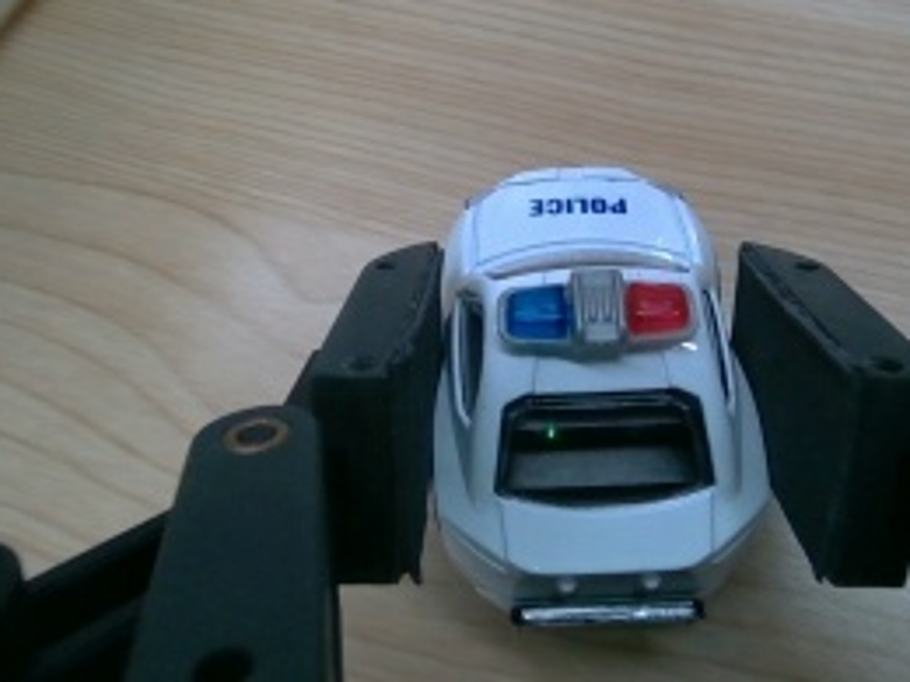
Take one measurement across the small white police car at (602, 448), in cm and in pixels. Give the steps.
Actual size: about 5.3 cm
Edge pixels: (602, 169), (602, 620)
Apparent size = 620 - 169 = 451 px
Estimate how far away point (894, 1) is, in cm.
15.0
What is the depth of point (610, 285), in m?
0.078
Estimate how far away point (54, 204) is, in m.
0.155
